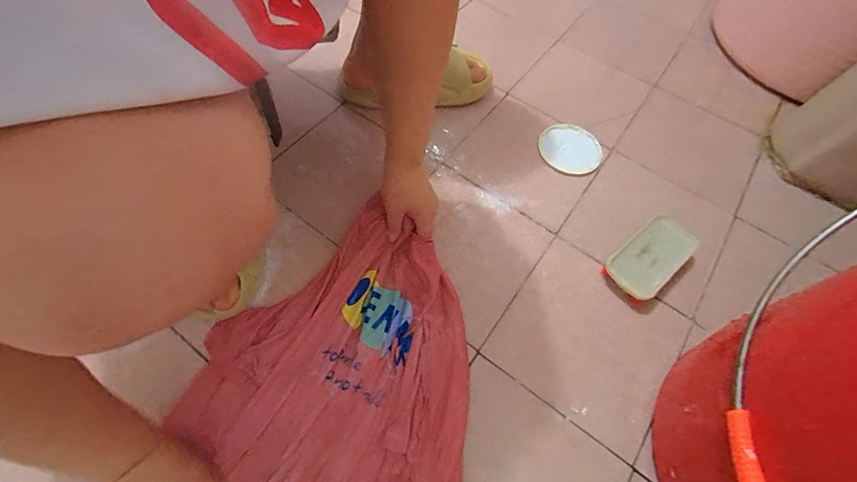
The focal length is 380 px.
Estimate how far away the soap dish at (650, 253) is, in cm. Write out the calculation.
Edge pixels: (680, 225), (621, 289)
Physical size ≈ 11.9 cm
Size in the image = sqrt((680 - 621)^2 + (289 - 225)^2) = 87 px
Depth = focal length * physical size / size in the image = 380 * 11.9 / 87 = 52.0 cm
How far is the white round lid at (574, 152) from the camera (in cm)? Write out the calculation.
Edge pixels: (538, 149), (603, 149)
Physical size ≈ 10.6 cm
Size in the image = 603 - 538 = 65 px
Depth = focal length * physical size / size in the image = 380 * 10.6 / 65 = 62.0 cm
